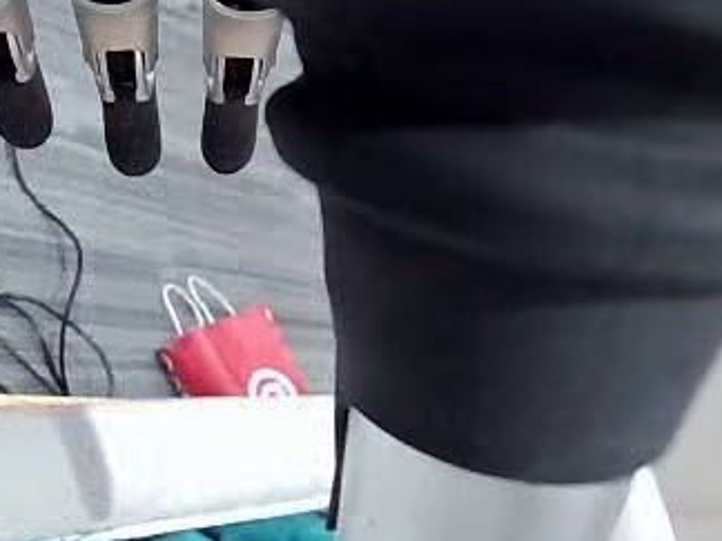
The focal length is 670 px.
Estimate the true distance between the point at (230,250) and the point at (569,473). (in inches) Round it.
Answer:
37 inches
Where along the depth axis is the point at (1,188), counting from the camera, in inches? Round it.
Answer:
29 inches
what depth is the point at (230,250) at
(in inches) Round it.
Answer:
38 inches
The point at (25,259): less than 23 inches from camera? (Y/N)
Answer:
N
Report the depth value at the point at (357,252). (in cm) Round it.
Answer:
6 centimeters
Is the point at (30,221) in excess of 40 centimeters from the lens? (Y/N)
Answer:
Y
